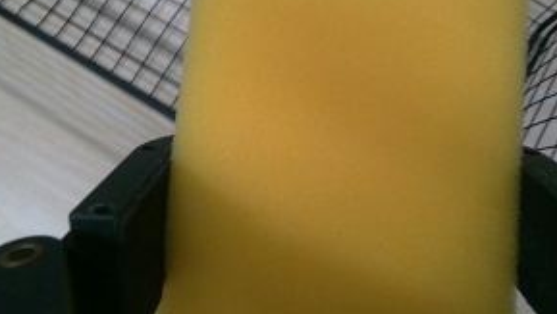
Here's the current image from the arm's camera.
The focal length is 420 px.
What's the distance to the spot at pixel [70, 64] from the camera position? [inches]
~9.0 in
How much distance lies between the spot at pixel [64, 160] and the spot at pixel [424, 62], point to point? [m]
~0.199 m
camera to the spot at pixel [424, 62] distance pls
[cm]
~7.9 cm
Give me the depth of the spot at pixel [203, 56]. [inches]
~3.3 in
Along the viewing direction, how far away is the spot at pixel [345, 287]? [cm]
~7.9 cm
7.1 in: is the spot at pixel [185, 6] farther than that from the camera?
Yes
